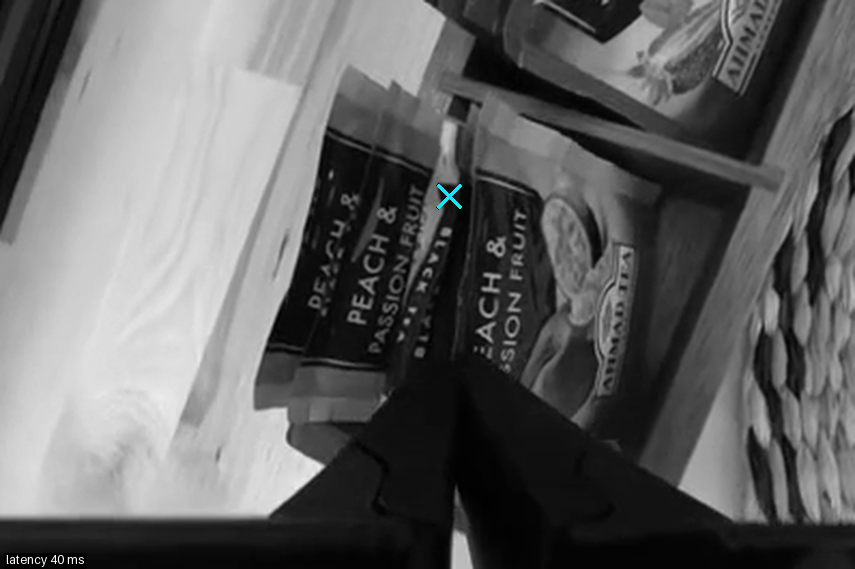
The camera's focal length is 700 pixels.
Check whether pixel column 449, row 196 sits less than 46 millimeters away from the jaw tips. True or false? True
